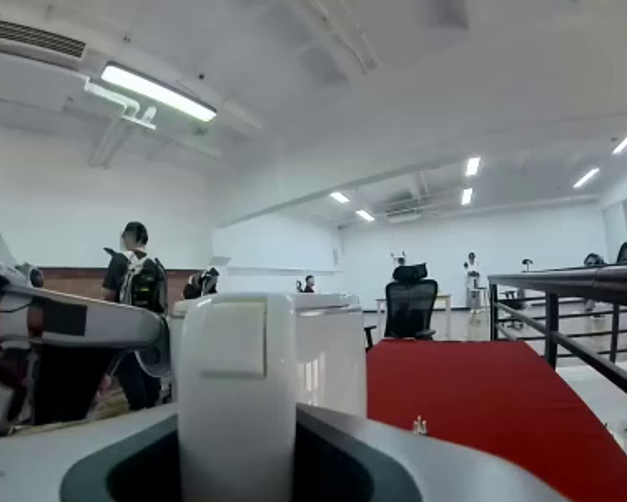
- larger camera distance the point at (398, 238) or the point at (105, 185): point at (398, 238)
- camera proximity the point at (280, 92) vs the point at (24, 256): point at (24, 256)
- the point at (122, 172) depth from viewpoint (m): 2.59
